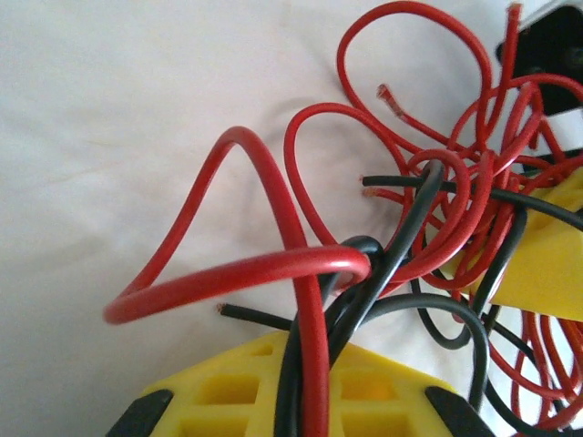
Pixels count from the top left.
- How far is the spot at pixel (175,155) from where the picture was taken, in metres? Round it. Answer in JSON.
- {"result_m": 0.10}
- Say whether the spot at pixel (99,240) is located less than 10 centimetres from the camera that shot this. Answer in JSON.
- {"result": true}
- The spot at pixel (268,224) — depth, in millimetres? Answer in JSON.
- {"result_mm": 110}
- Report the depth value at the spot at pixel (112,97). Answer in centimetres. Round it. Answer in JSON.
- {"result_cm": 9}
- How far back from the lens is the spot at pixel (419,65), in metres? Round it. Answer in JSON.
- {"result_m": 0.17}
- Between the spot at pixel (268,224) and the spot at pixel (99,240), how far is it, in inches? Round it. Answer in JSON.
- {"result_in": 2}
